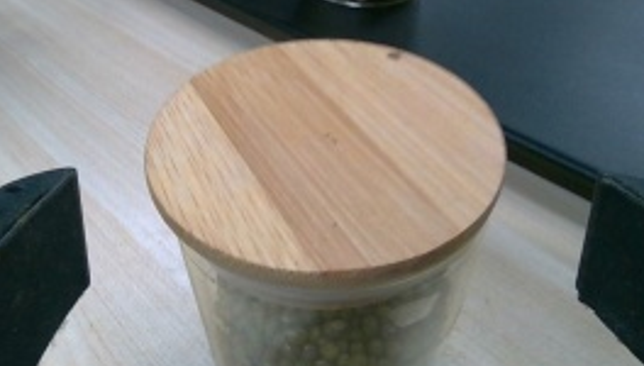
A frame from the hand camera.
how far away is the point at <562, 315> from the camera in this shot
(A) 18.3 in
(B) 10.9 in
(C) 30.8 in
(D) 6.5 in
(D) 6.5 in
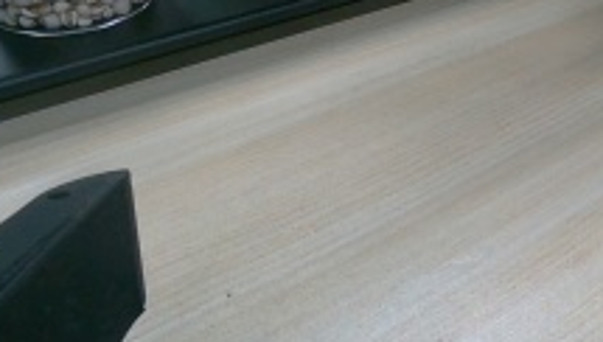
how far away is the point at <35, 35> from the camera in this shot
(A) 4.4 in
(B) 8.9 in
(B) 8.9 in
